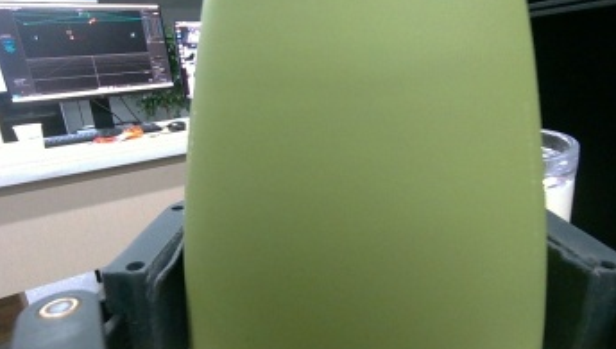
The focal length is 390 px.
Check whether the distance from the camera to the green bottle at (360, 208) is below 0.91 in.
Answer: Nope
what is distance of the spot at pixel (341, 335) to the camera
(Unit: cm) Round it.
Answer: Approx. 6 cm
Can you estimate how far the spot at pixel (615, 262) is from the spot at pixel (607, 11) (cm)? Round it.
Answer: Approx. 116 cm
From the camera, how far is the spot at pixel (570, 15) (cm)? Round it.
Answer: Approx. 99 cm
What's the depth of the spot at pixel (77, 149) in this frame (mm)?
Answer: Approx. 1330 mm
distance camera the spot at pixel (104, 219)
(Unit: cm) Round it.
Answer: Approx. 134 cm
